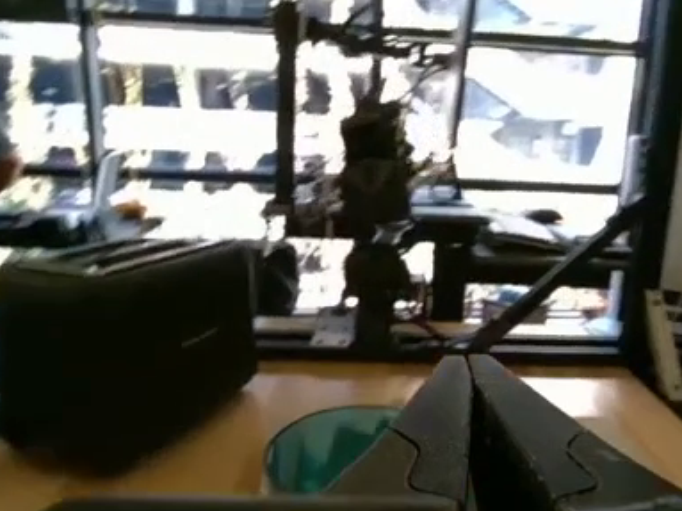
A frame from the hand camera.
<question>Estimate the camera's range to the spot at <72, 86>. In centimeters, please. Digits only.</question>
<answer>354</answer>
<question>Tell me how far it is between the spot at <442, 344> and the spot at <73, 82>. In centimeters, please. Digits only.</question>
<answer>340</answer>
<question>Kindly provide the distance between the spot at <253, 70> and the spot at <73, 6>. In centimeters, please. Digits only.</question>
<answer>104</answer>
